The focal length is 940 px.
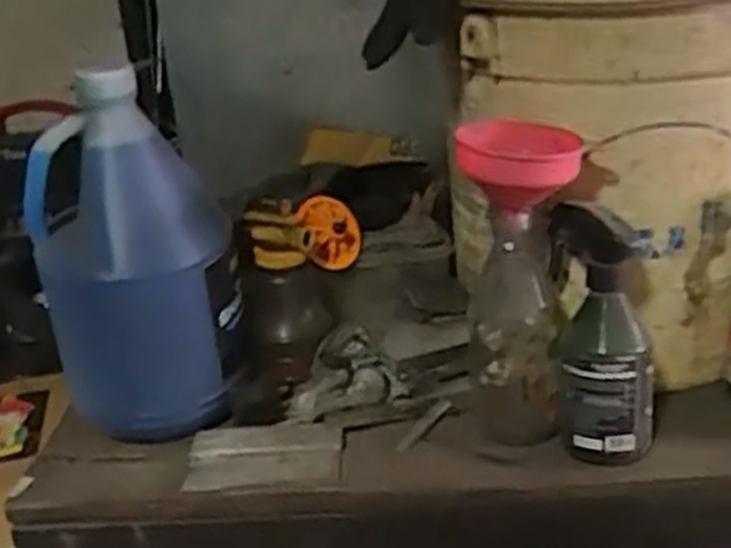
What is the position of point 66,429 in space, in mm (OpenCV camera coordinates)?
(-238, 123, 749)

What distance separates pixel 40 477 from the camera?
27.54 inches

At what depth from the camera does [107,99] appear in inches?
25.51

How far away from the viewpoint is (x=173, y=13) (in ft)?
3.049

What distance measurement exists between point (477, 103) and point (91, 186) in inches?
11.36

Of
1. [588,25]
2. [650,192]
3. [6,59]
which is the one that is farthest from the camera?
[6,59]

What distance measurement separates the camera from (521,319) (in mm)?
643

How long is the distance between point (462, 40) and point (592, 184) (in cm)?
13.7

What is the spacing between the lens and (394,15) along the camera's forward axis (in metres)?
0.650

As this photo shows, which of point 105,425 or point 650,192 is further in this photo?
point 105,425

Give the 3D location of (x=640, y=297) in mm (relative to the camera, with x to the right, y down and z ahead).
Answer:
(202, 17, 692)

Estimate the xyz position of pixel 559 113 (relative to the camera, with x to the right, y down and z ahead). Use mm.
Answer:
(134, -110, 648)

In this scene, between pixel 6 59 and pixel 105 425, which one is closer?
pixel 105 425

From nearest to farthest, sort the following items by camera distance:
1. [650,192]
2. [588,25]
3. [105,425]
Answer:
[588,25] < [650,192] < [105,425]

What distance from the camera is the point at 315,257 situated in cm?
77.6

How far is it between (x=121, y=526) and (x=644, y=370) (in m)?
0.381

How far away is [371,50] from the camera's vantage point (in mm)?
683

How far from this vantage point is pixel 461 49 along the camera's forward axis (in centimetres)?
65.7

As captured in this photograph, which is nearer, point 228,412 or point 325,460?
point 325,460

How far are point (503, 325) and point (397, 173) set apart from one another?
11.73 inches

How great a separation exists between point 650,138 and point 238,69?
1.520ft

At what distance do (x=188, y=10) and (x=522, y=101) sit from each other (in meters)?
0.409

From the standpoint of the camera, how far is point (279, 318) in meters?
0.759
